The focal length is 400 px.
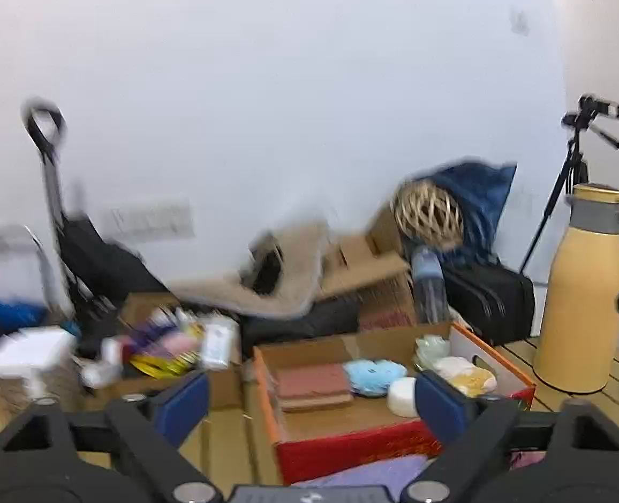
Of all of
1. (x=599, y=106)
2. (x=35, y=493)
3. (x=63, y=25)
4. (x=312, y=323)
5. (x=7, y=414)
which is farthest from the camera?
(x=599, y=106)

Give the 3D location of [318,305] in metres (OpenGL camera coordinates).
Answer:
(0.016, -0.094, -0.693)

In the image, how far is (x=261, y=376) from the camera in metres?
0.50

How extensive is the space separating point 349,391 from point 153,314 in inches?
18.09

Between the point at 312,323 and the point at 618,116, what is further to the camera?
the point at 618,116

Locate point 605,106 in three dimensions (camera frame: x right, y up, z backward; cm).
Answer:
(93.5, 48.2, -95.2)

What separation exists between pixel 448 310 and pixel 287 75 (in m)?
0.76

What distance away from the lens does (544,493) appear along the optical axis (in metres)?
0.05

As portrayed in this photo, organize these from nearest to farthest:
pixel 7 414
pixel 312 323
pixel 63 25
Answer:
pixel 7 414 < pixel 312 323 < pixel 63 25

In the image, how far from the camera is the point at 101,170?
3.257 feet

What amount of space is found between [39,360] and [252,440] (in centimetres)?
30.7

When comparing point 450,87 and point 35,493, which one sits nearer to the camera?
point 35,493

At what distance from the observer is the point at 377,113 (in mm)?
1131

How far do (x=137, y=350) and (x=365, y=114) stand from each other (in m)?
0.90

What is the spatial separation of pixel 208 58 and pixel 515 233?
1.17 meters

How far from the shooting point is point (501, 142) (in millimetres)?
1237

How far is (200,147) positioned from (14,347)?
2.415ft

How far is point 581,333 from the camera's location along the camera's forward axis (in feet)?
1.57

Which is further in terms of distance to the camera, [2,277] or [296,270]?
[2,277]

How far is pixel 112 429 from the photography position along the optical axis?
0.08 meters

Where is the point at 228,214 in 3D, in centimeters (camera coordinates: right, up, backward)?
(-22.5, 10.4, -110.0)

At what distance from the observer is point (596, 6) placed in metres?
1.04

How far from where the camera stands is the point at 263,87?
1.05m
